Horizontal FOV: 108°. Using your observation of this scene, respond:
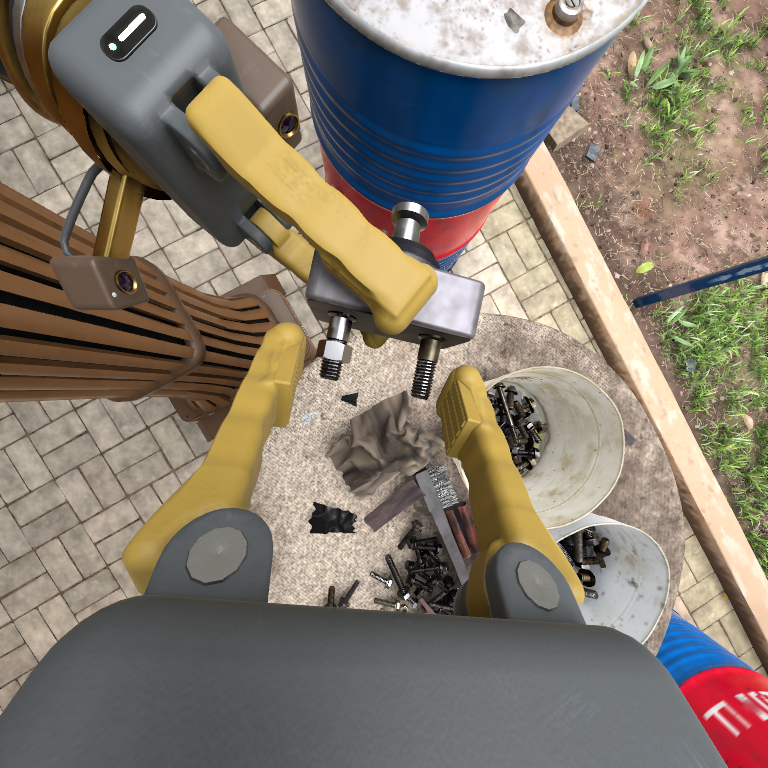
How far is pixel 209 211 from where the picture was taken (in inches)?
5.13

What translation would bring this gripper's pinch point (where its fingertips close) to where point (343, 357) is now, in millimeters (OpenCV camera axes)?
(-15, -6, -9)

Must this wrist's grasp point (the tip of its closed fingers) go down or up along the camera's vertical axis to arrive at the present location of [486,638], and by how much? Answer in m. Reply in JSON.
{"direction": "down", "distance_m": 0.042}

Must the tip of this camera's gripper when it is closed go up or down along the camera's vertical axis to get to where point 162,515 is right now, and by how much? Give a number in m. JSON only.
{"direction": "down", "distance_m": 0.031}

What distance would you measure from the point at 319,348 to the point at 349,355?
14 millimetres

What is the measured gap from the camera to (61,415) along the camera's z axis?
1.152 metres

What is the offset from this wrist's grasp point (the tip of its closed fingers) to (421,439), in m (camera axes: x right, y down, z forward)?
(0.048, 0.071, 0.193)

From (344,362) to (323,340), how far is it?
14 mm

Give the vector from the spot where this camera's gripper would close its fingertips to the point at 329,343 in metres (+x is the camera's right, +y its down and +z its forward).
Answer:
(-0.021, -0.012, -0.011)

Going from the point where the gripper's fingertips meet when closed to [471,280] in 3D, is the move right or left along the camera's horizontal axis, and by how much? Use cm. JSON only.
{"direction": "right", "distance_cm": 4.3}

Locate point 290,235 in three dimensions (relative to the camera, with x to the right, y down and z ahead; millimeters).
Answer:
(-55, -87, 163)

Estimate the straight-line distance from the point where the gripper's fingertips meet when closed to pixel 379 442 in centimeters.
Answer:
21.3

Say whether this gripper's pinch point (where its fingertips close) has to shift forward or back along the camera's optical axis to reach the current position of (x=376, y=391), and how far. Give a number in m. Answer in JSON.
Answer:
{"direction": "forward", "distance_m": 0.207}

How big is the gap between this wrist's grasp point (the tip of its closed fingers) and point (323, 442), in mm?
228

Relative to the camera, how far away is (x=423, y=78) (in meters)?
0.388

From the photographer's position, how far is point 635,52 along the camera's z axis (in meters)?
1.284

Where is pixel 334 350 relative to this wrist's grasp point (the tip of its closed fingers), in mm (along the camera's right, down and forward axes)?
(-19, -9, -11)

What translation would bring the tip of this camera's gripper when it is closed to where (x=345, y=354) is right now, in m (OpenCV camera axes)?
(-0.014, -0.008, -0.008)

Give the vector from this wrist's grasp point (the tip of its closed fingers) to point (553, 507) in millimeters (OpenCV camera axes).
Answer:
(166, 124, 131)
